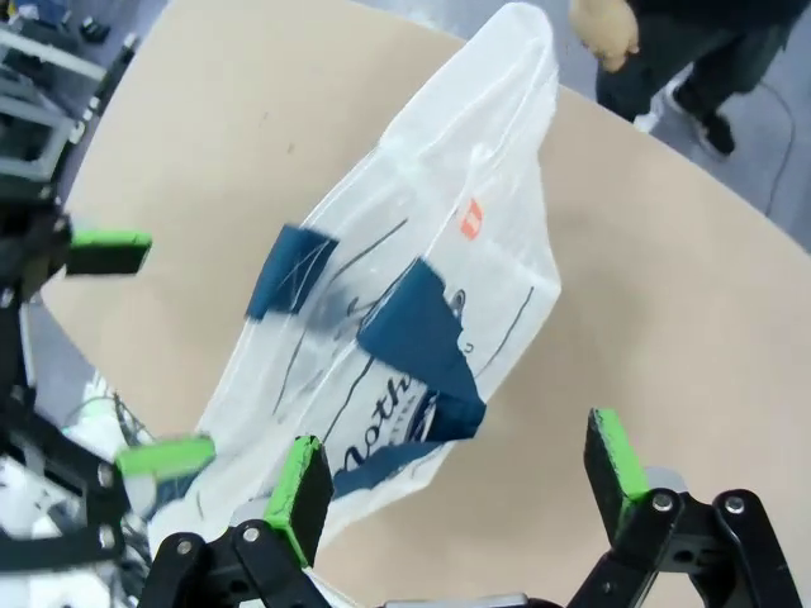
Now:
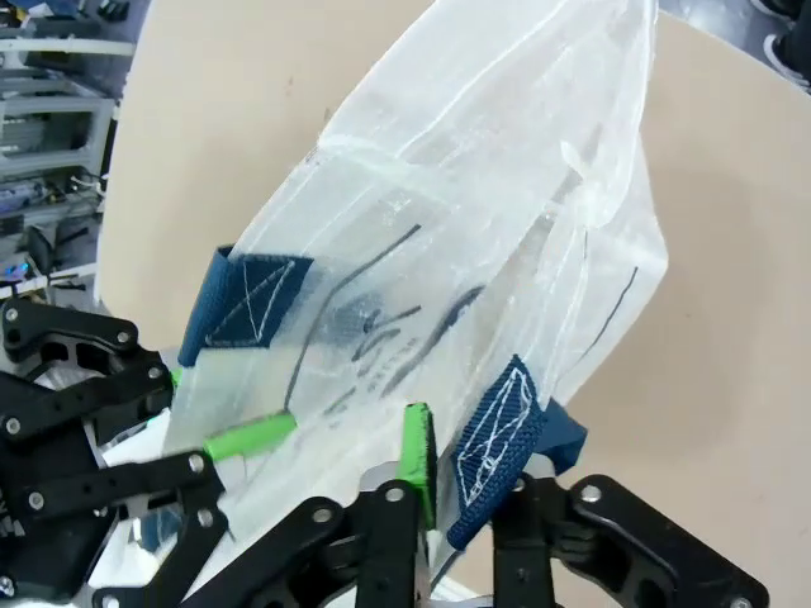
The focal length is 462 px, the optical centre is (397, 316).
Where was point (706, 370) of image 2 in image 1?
[594, 390]
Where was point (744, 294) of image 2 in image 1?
[628, 326]
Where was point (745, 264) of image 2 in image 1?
[630, 301]
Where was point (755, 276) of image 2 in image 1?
[639, 311]
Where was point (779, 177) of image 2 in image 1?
[664, 233]
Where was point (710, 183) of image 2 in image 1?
[603, 235]
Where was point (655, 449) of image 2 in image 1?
[549, 460]
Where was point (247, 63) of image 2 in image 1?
[228, 100]
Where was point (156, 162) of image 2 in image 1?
[123, 175]
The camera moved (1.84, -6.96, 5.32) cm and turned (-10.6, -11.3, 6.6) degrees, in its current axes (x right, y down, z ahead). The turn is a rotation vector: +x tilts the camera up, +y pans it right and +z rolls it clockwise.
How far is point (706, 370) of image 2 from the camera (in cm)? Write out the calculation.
Same point in image 1: (594, 390)
Lens distortion: too large to triangulate
Depth by eye ≈ 30.1 cm
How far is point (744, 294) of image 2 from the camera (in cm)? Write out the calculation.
Same point in image 1: (628, 326)
Lens distortion: too large to triangulate
Depth by eye ≈ 27.6 cm
